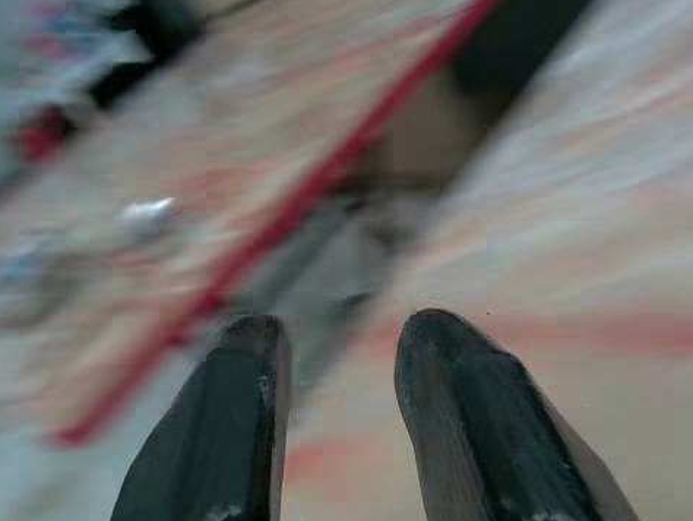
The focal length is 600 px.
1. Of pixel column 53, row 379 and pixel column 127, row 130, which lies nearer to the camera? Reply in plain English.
Pixel column 53, row 379 is closer to the camera.
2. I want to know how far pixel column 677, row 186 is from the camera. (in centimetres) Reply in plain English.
Approximately 24.1 centimetres.
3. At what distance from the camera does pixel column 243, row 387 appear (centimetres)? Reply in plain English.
Close to 6.9 centimetres.
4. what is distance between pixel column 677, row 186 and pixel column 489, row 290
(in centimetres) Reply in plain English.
Best guess: 8.3 centimetres.
